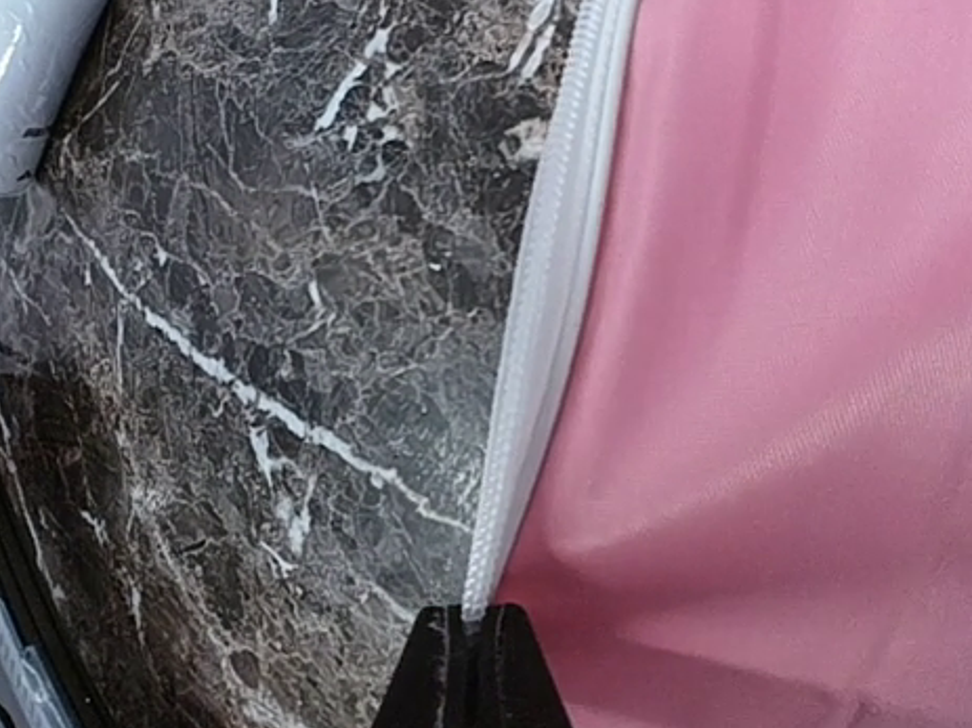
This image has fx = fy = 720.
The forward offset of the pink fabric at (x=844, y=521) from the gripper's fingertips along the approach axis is 25 mm.
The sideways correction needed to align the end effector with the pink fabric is 71 mm right.
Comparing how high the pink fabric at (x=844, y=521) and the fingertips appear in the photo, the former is higher.
